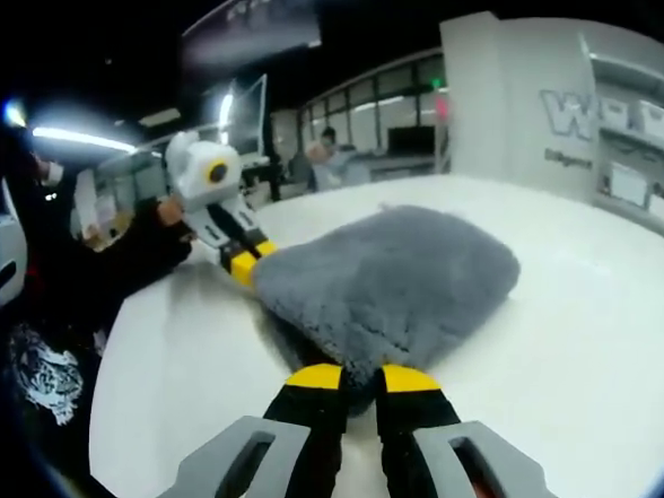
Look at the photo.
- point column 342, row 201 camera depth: 0.68 metres
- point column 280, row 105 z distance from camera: 5.18 metres
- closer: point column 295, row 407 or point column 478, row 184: point column 295, row 407
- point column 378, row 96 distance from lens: 3.98 metres
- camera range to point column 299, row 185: 4.32 metres
